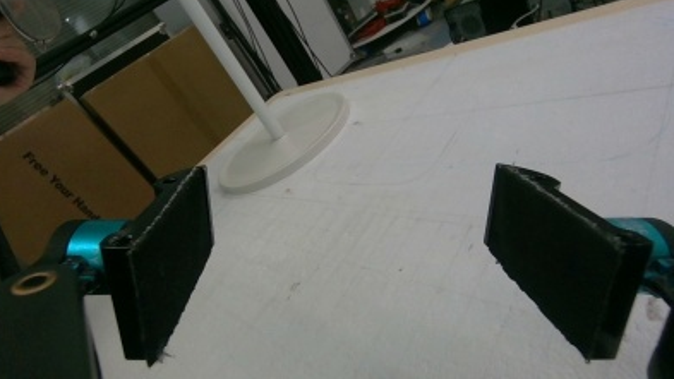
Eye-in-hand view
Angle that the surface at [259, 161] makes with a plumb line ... 90 degrees
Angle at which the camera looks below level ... 29 degrees
